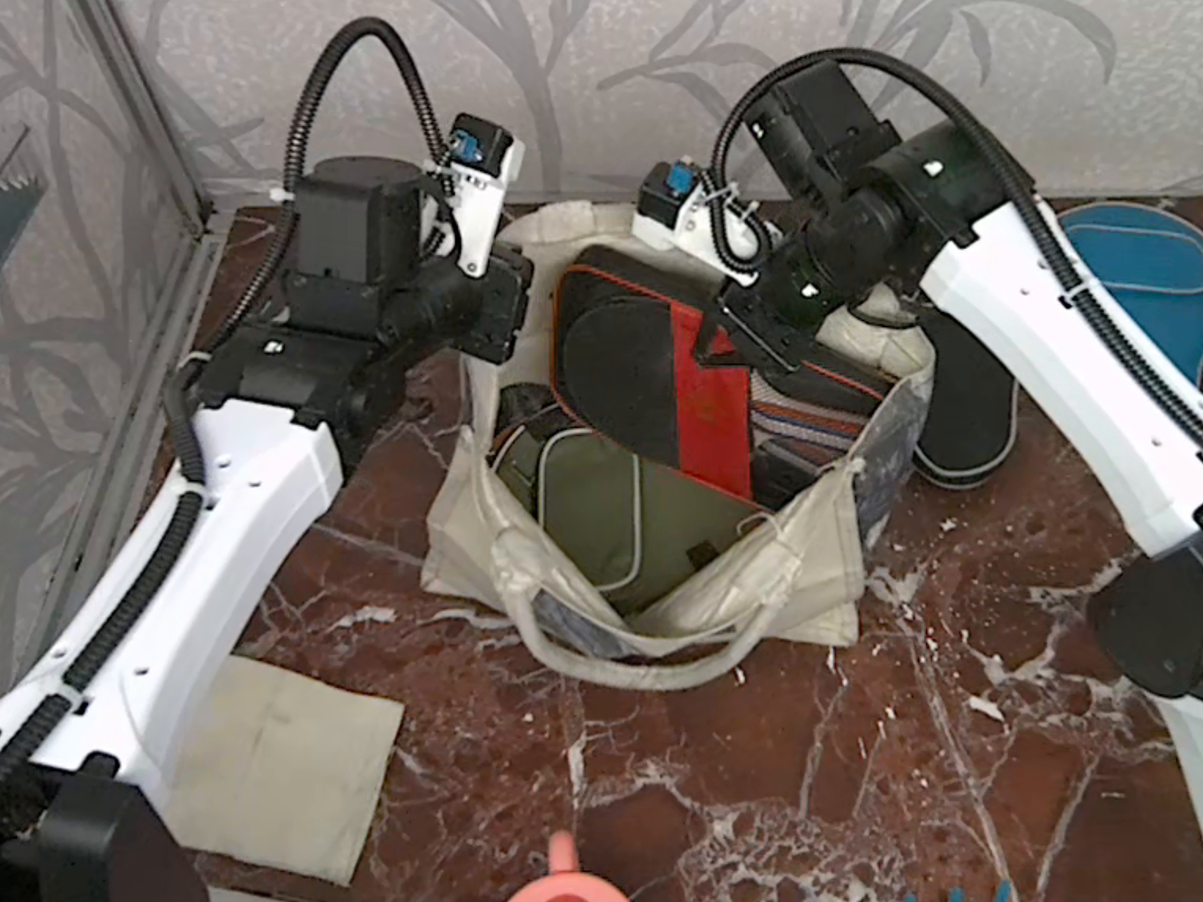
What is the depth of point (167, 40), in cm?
110.7
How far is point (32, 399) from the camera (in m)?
0.997
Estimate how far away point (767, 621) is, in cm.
71.0
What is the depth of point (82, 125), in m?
1.078
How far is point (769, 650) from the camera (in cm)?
92.2
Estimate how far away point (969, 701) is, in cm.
89.5
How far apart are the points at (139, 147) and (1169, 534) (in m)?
1.029
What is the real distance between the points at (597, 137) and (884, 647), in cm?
59.5
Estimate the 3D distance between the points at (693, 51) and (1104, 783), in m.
0.733
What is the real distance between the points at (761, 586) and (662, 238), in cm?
22.5
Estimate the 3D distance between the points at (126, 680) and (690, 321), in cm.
42.8
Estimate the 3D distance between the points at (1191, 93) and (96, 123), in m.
1.078
